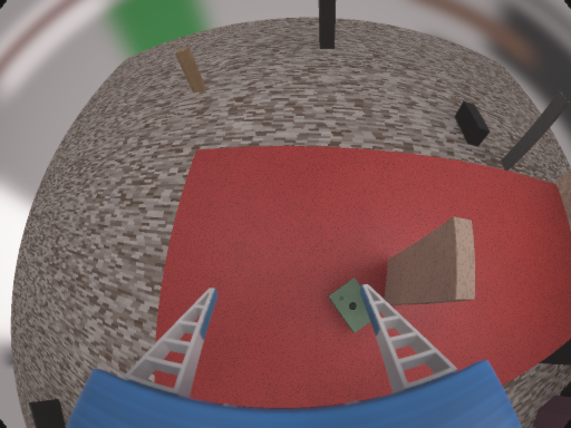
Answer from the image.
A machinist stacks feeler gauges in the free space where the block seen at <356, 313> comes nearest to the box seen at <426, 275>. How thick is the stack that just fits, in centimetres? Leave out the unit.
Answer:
1.9
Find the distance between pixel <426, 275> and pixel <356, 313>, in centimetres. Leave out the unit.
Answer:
13.7
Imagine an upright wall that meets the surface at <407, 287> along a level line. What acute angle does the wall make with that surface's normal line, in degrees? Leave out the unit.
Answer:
90
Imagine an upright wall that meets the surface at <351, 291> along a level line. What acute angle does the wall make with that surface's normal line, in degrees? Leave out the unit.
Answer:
0
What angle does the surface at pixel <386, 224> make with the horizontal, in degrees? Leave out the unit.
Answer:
0
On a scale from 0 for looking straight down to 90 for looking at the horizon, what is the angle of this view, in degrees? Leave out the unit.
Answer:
24
